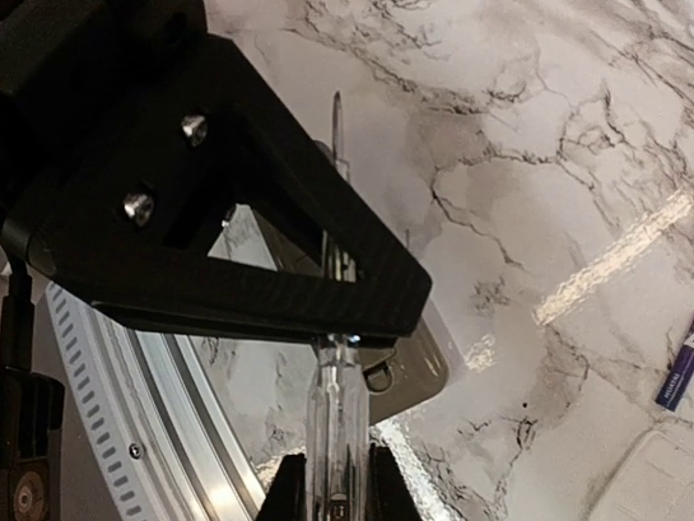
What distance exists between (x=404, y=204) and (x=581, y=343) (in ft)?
0.330

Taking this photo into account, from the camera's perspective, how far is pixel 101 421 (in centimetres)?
25.5

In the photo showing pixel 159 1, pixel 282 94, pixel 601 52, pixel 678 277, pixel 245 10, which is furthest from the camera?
pixel 245 10

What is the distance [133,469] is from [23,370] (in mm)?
201

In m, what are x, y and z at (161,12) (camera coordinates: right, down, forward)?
(-0.039, -0.052, 0.076)

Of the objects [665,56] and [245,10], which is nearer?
[665,56]

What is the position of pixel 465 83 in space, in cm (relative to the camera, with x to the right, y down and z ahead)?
(5.9, -8.6, 19.8)

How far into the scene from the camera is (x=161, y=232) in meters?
0.085

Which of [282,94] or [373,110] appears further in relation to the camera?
[282,94]

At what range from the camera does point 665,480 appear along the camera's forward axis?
13.8 centimetres

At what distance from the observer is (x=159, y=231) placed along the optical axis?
0.278ft

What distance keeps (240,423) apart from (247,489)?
0.123 feet

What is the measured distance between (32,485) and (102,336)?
0.676 ft

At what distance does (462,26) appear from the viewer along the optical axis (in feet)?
0.664

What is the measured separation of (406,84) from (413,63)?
13 mm

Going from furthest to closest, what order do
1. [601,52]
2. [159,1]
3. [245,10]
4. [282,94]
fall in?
[245,10] → [282,94] → [601,52] → [159,1]

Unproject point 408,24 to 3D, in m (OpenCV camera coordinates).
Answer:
(0.035, -0.127, 0.214)

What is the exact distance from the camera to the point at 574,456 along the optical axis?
15.7cm

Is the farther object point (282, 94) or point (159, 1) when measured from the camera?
point (282, 94)

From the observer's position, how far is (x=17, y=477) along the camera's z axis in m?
0.072

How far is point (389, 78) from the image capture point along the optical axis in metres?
0.214

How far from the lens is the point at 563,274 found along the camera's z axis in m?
0.171

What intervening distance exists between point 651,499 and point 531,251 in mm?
125
